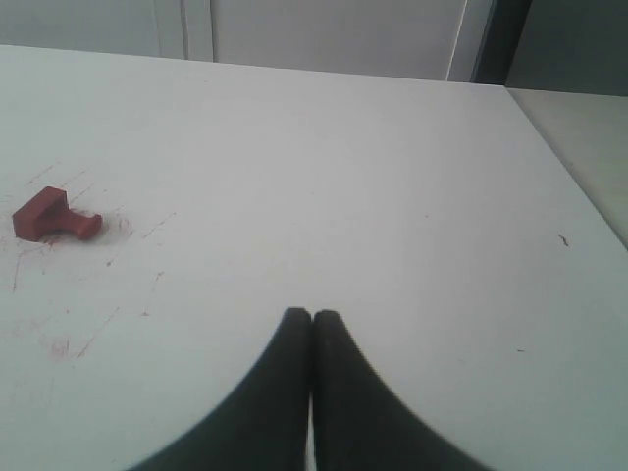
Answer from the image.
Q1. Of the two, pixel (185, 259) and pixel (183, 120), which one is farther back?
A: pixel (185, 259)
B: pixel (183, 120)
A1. B

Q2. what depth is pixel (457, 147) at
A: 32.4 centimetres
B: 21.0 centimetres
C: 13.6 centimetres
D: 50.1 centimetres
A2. D

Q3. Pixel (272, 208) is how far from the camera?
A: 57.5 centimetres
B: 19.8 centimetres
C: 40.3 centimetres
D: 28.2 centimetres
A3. C

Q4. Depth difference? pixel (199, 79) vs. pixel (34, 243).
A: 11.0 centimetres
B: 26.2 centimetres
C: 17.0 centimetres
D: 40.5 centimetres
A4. B

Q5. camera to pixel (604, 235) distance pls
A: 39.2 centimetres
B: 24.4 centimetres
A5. A

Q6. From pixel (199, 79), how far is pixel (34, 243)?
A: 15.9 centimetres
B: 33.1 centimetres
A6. B

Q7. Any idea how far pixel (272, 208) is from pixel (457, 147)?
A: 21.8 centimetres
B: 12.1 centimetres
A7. A

